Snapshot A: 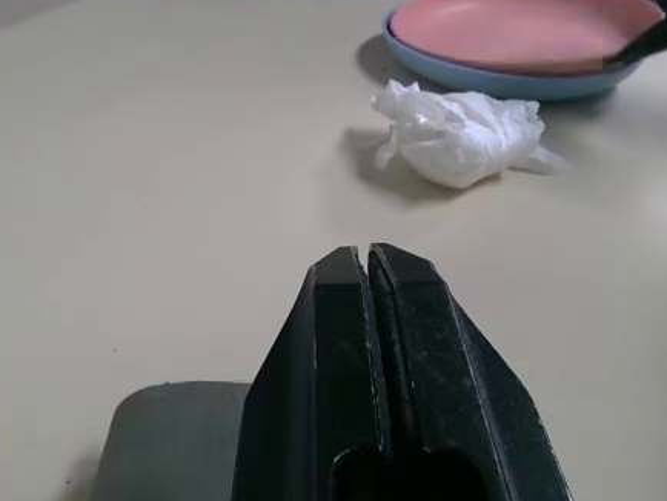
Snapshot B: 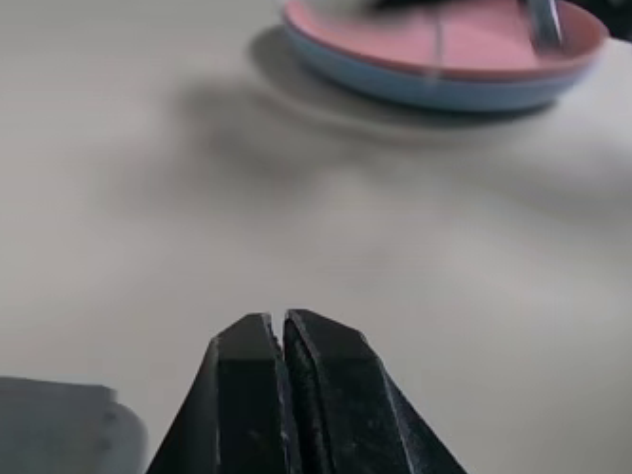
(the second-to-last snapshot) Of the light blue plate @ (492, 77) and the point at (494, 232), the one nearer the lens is the point at (494, 232).
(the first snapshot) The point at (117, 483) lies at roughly 150 mm from the camera.
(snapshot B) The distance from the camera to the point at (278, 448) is 66 mm.
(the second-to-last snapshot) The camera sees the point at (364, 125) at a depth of 364 mm.
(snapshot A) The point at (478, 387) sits 65 mm from the camera.
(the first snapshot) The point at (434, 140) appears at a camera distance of 294 mm.
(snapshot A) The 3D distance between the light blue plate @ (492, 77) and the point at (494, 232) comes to 144 mm.
